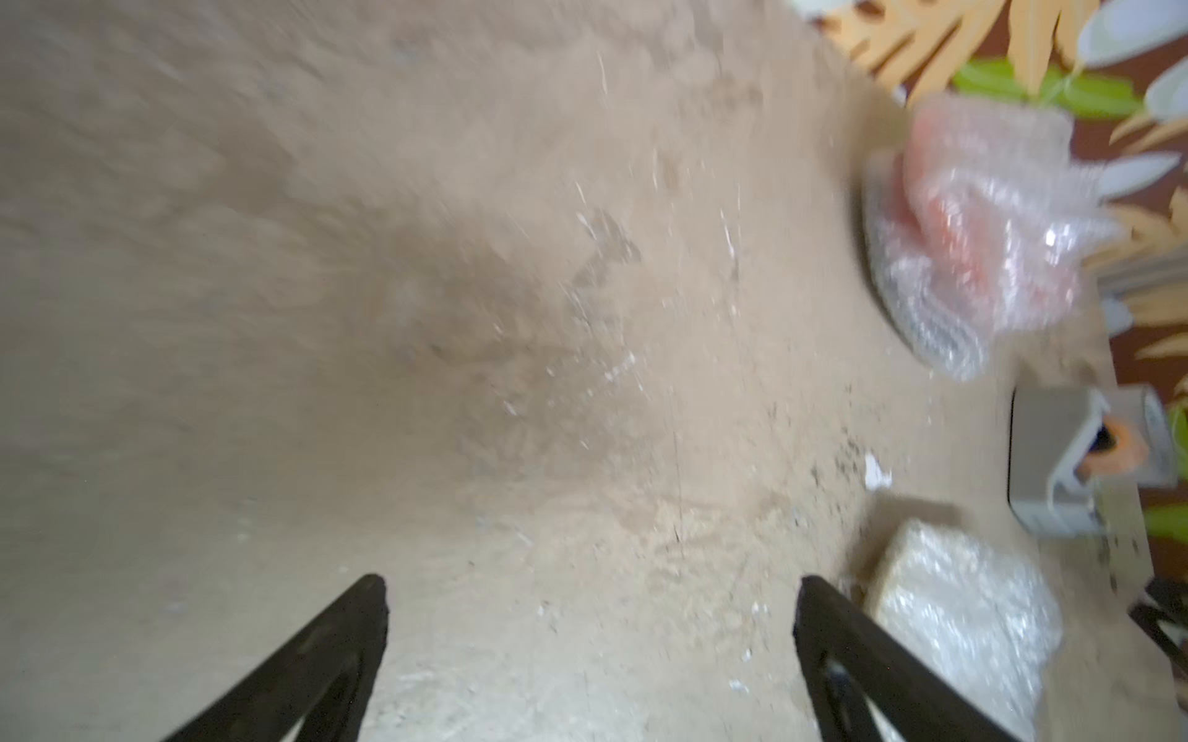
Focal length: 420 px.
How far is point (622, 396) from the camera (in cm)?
19.3
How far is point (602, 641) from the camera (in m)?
0.17
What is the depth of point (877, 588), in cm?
24.4
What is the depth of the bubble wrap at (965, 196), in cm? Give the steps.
Actual span ≈ 14.7 cm
Edges: (913, 118), (1051, 324)
Span in pixels = sqrt((1051 - 913)^2 + (324 - 118)^2) = 248 px
Depth = focal length * actual span / span in pixels = 420 * 14.7 / 248 = 24.9 cm
